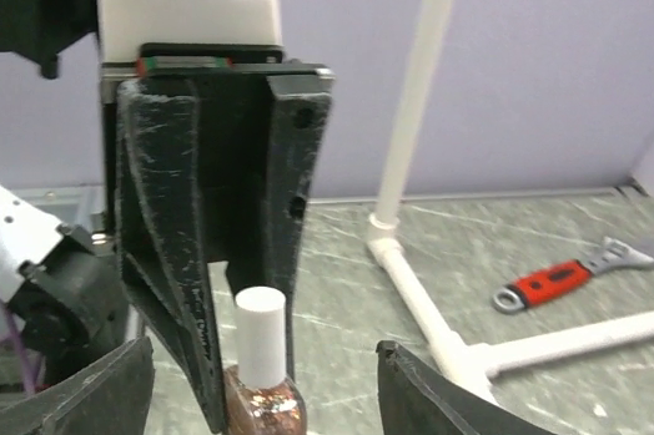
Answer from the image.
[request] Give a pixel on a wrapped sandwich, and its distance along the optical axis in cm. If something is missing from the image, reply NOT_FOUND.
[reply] NOT_FOUND
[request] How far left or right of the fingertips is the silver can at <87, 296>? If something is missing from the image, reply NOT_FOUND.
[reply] NOT_FOUND
[request] Does this frame include the cap? Yes or no?
[reply] yes
[request] Point to a bottle. If something is missing from the image, reply NOT_FOUND.
[reply] <267, 424>
